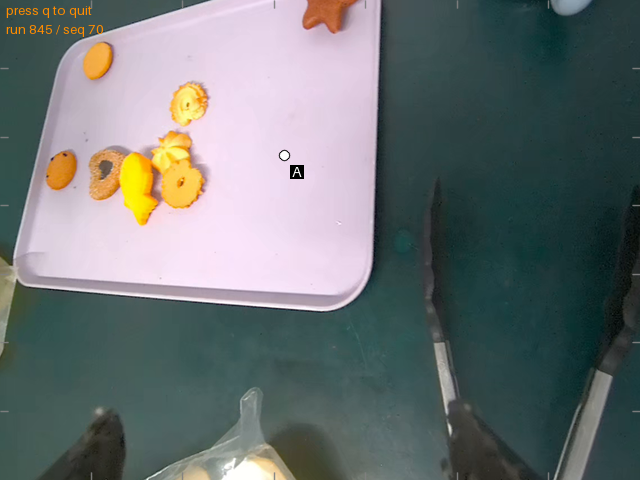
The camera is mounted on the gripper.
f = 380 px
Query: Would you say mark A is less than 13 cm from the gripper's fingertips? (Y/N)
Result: N
